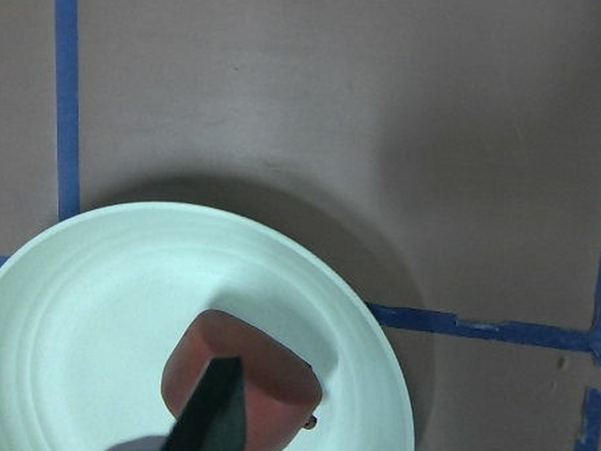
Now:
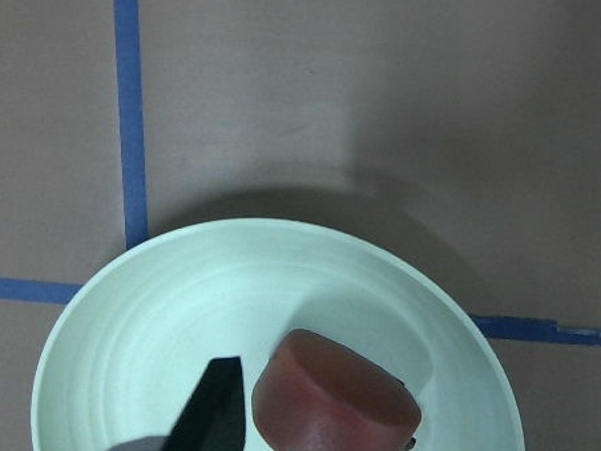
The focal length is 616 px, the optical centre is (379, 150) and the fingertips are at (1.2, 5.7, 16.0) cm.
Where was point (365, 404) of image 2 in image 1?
[269, 383]
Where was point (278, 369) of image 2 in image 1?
[189, 345]
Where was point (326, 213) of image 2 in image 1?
[243, 202]
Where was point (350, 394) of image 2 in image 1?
[255, 372]
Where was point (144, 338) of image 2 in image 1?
[70, 310]
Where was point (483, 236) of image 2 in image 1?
[389, 231]
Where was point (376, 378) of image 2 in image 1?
[283, 359]
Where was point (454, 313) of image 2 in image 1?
[351, 301]
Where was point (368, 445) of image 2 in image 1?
[269, 420]
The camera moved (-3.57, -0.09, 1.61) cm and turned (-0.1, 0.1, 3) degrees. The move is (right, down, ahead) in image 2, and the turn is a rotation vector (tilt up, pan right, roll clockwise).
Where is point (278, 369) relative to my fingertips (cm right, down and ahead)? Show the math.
Same point in image 1: (189, 345)
Lens distortion: small
Without the rotation = (189, 345) rotated by (0.1, -0.1, -3) degrees = (198, 354)
Disparity in x = 198 - 278 = -80 px
Pixels from centre = 198 - 379 = -181 px
Depth = (focal length * move right - pixels from centre * move ahead) / disparity = (616 * (-3.57) - (-181) * 1.61) / (-80) = (-2199.12 - (-291.41)) / (-80) = -1907.71 / (-80) = 23.8 cm
Right of the camera = (x - centre x) * depth / focal length = (278 - 379) * 23.8 / 616 = -3.9 cm
Down from the camera = (y - centre y) * depth / focal length = (369 - 150) * 23.8 / 616 = 8.5 cm
Offset = (right, down, depth) - fingertips = (-3.9, 8.5, 23.8) - (1.2, 5.7, 16.0) = (-5.1, 2.8, 7.8) cm
Is that point where the fingertips would close? no
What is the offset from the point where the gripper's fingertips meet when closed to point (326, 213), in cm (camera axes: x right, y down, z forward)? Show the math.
Same point in image 1: (243, 202)
Lens distortion: small
Without the rotation = (243, 202) rotated by (0.1, -0.1, -3) degrees = (245, 208)
Disparity in x = 245 - 326 = -81 px
Pixels from centre = 245 - 379 = -134 px
Depth = (focal length * move right - pixels from centre * move ahead) / disparity = (616 * (-3.57) - (-134) * 1.61) / (-81) = (-2199.12 - (-215.74)) / (-81) = -1983.38 / (-81) = 24.5 cm
Right of the camera = (x - centre x) * depth / focal length = (326 - 379) * 24.5 / 616 = -2.1 cm
Down from the camera = (y - centre y) * depth / focal length = (213 - 150) * 24.5 / 616 = 2.5 cm
Offset = (right, down, depth) - fingertips = (-2.1, 2.5, 24.5) - (1.2, 5.7, 16.0) = (-3.3, -3.2, 8.5) cm
Is that point where the fingertips would close? no
